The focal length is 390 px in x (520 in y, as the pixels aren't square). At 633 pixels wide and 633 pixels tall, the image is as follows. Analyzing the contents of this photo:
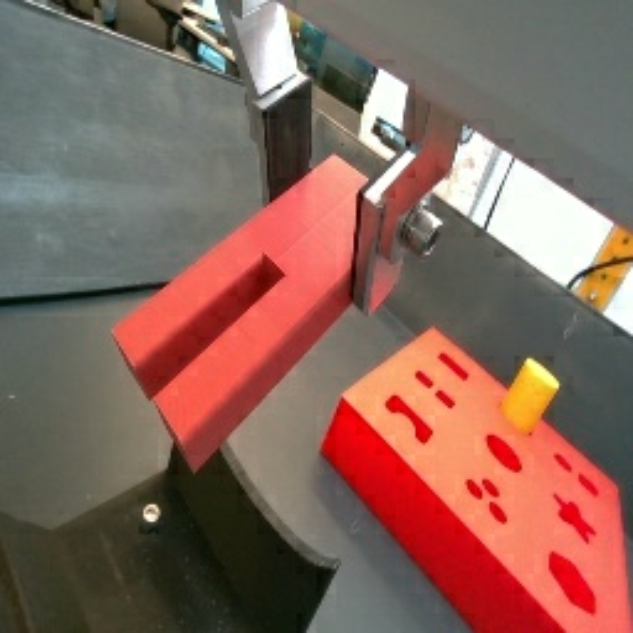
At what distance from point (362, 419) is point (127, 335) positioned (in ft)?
0.753

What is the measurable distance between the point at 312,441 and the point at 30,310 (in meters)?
0.250

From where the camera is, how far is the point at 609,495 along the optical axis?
385 mm

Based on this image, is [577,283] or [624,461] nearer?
[624,461]

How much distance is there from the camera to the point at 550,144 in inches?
2.36

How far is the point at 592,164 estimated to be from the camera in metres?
0.057

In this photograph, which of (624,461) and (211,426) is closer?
(211,426)

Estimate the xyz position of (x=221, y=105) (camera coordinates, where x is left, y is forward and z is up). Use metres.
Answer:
(0.116, 0.506, 0.209)

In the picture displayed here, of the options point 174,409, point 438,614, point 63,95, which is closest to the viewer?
point 174,409

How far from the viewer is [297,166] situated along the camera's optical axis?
0.150m

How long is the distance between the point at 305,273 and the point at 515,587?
24.3 centimetres

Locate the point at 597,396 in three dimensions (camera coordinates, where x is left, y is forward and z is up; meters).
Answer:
(-0.352, 0.466, -0.074)

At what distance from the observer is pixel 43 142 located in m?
0.338

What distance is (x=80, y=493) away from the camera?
232 mm

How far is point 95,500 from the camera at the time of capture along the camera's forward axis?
233 millimetres

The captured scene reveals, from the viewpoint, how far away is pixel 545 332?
49.7 centimetres

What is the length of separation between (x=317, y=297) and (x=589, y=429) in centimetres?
50.1

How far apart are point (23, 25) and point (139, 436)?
0.977ft

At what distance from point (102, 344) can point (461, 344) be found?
1.482ft

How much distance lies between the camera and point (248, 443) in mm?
313

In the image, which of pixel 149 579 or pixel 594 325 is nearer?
pixel 149 579

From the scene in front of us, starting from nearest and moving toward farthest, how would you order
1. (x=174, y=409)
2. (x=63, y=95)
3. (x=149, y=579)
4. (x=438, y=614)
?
(x=174, y=409)
(x=149, y=579)
(x=438, y=614)
(x=63, y=95)

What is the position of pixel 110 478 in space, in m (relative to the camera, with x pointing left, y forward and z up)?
(0.128, 0.246, -0.078)
